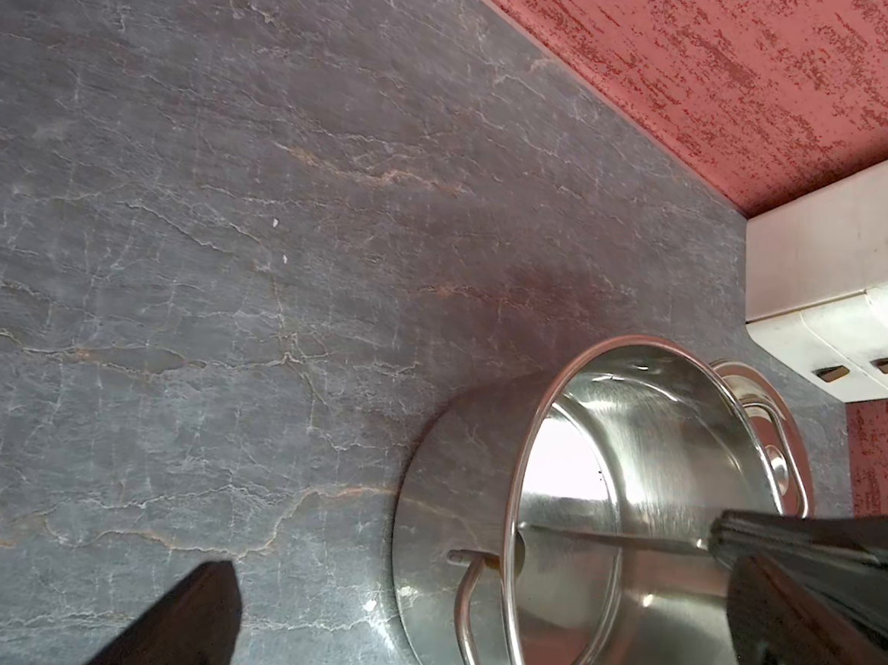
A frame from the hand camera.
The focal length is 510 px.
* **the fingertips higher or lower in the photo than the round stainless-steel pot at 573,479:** Lower.
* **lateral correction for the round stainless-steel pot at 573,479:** Right.
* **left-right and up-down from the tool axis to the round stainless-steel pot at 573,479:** Right 3.4 inches, then down 11.4 inches.
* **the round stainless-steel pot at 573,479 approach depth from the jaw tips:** 12.0 inches.
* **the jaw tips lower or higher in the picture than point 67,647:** Higher.
